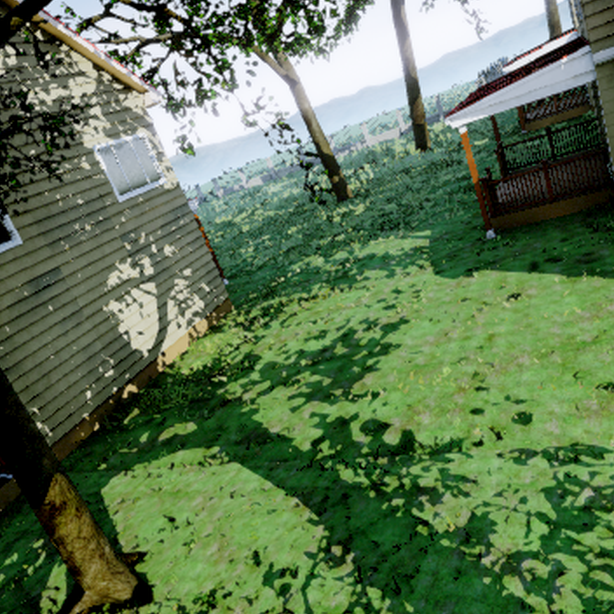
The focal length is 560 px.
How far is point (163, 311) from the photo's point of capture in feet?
47.1

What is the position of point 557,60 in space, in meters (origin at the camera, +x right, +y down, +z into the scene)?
(5.34, -5.23, 11.97)

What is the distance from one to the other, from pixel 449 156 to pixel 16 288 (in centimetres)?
2327

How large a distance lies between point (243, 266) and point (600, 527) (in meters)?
18.3

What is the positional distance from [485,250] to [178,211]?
826 centimetres

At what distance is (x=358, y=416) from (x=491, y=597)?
3856 mm

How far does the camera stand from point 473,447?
6866 millimetres

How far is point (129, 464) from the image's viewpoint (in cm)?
983

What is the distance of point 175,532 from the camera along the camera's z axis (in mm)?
7446

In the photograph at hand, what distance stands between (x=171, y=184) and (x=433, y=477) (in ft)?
38.5

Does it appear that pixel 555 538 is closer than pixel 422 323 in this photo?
Yes

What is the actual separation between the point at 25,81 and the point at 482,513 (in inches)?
482

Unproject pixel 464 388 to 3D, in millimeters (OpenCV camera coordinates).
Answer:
(2327, 1203, 8160)

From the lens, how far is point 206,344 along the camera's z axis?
14.3 metres

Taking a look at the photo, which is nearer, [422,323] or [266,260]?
[422,323]

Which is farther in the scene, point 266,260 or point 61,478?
point 266,260

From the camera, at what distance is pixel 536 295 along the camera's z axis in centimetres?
1015

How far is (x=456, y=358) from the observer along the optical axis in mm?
9074

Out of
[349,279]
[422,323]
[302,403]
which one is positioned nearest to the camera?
[302,403]

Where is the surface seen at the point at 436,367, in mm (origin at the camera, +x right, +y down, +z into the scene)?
(2122, 991, 9041)

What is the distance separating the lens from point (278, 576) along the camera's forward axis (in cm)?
604

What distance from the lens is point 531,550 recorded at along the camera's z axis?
5.16 metres

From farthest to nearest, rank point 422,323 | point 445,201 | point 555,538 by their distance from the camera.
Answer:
point 445,201 > point 422,323 > point 555,538
